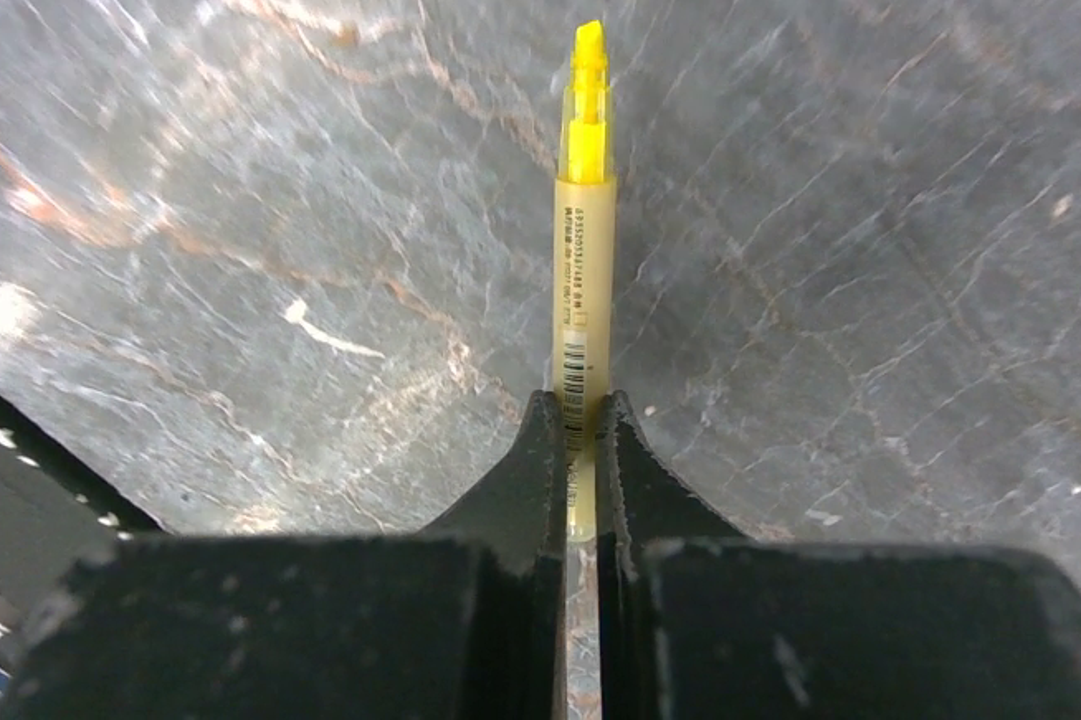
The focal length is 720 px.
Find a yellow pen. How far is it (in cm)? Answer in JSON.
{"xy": [584, 187], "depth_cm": 12.2}
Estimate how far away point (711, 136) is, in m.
0.16
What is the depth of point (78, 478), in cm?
17.8
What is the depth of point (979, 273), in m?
0.17
